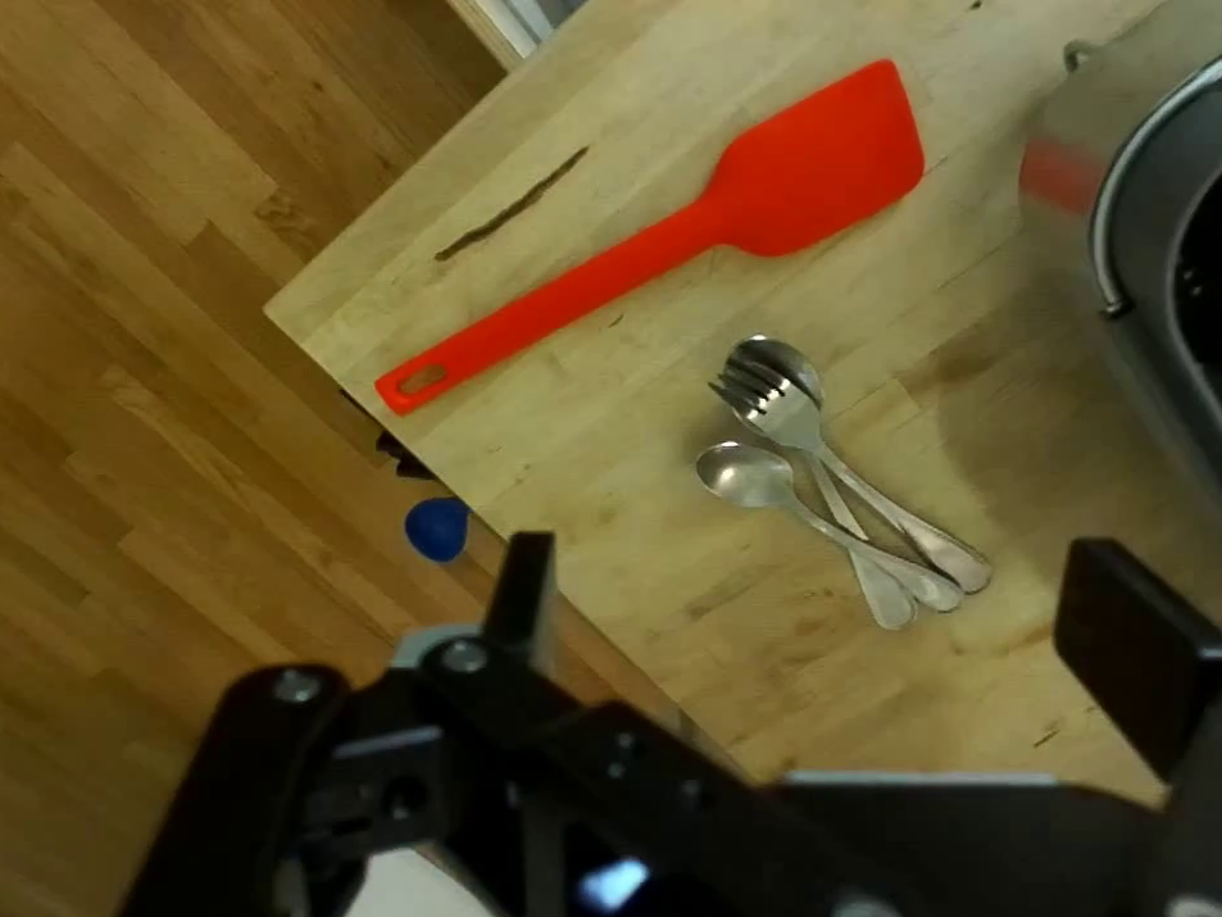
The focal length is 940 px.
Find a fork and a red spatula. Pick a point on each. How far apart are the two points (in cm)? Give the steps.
Fork: pixel (785, 413), depth ≈ 43.5 cm
Red spatula: pixel (811, 168), depth ≈ 38.2 cm
Gap in the image plane ≈ 9.6 cm
Depth gap = 43.5 − 38.2 = 5.3 cm
Total distance = √(gap in the image plane² + depth gap²) = √(9.6² + 5.3²) = 11.0 cm
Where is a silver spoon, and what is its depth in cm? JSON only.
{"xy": [746, 475], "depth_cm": 44.4}
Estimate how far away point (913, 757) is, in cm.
54.6
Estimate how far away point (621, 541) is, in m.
0.480
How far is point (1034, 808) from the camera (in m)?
0.092
